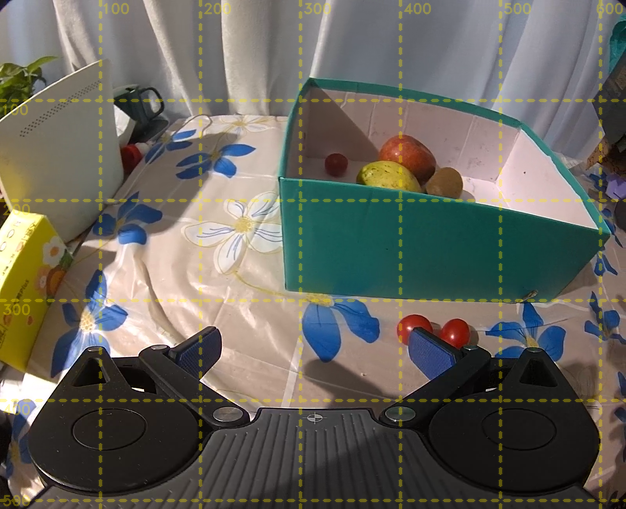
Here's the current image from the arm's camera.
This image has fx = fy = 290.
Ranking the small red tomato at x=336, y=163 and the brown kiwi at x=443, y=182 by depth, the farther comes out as the small red tomato.
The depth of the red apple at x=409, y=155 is 0.28 m.
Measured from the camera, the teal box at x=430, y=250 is 0.18 m away.
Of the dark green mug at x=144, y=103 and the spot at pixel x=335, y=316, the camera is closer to the spot at pixel x=335, y=316.
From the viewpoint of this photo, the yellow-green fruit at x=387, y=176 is 0.25 m away.
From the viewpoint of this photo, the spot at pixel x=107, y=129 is 0.28 m away.
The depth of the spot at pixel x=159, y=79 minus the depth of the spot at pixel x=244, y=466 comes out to 0.34 m.
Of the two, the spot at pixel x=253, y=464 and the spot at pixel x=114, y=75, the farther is the spot at pixel x=114, y=75.
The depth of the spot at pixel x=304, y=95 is 0.27 m.
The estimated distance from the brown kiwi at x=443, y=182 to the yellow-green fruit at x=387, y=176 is 0.08 m.
